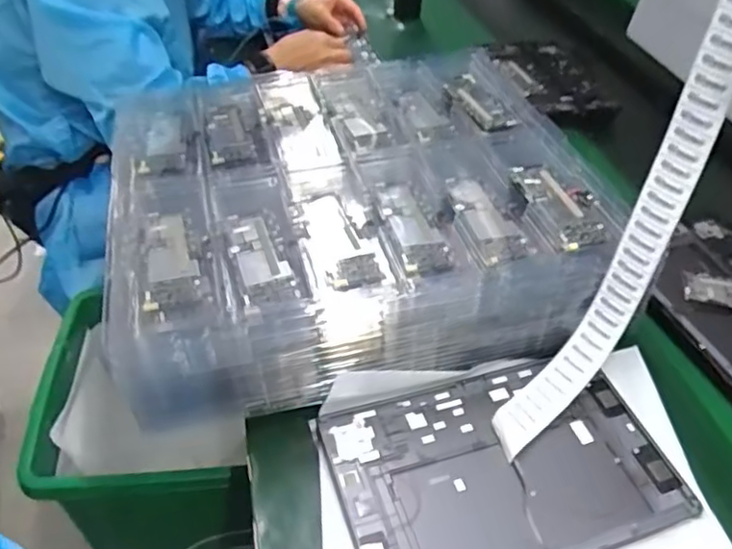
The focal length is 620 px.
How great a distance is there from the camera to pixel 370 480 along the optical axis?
46.6cm

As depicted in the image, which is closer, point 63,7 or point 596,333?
point 596,333

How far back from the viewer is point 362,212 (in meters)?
0.558

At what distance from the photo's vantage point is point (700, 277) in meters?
0.637

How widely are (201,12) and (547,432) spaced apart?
878 mm

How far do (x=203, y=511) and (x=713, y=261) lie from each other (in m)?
0.635

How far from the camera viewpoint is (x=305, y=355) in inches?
18.41

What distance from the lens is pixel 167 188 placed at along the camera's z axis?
23.34 inches

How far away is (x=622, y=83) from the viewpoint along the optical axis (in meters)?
1.048

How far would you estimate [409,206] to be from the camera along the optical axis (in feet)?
1.848

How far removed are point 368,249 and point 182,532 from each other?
1.484 feet

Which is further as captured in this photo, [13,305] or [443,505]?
[13,305]

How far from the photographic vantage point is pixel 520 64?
1.041 metres

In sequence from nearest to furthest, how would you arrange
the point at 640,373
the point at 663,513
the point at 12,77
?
the point at 663,513
the point at 640,373
the point at 12,77

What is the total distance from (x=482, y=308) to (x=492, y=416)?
0.096 metres

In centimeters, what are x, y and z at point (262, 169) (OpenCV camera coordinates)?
(-9.8, -9.9, 59.6)

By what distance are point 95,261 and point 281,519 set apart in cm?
60.6

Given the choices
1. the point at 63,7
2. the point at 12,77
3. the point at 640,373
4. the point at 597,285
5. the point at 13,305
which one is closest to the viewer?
the point at 597,285

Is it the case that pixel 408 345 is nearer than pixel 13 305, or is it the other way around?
pixel 408 345

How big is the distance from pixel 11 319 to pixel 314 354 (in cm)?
136.2

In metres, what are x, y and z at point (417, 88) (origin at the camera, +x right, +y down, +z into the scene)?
(0.062, -0.218, 0.741)

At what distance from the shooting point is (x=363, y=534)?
0.435m

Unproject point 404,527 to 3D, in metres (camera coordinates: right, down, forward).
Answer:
(0.028, 0.183, 0.441)
